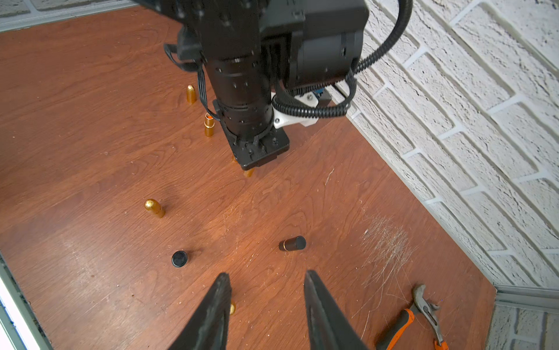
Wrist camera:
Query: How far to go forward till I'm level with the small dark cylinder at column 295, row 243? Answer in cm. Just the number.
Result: 17.2
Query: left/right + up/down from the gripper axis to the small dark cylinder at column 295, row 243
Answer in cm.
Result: right: 3.8 and down: 14.8
